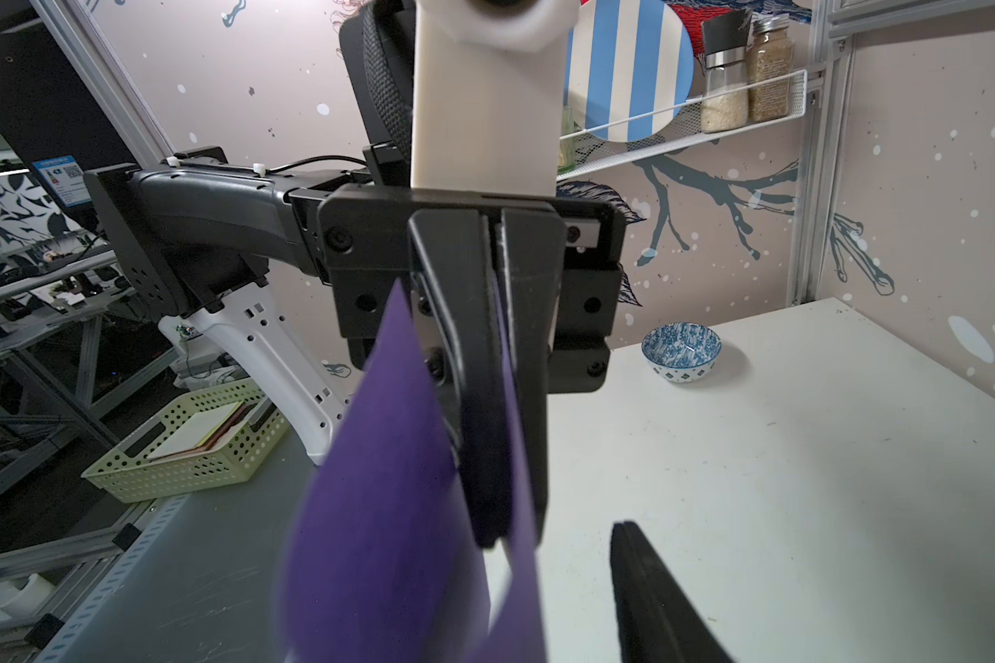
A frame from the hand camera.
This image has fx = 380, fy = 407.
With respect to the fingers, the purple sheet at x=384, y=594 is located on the left.
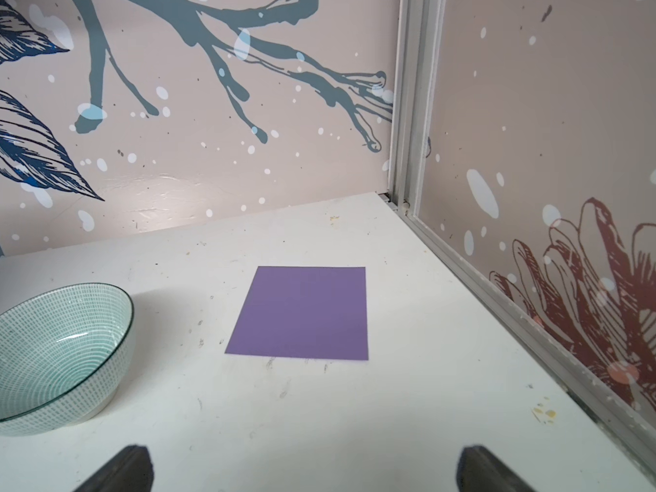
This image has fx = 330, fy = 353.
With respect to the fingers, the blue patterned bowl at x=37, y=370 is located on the left.
